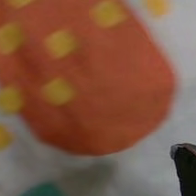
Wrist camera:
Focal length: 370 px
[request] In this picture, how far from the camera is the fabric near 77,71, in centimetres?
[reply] The camera is 12.2 centimetres from the fabric near 77,71.
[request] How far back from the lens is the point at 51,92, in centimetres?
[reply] Maybe 12.2 centimetres.
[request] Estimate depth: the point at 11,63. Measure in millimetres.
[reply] 122 millimetres.
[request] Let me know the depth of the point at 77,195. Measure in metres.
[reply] I'd say 0.134 metres.
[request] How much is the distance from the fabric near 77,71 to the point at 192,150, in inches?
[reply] They're about 1.7 inches apart.
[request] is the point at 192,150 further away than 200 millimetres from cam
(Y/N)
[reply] N
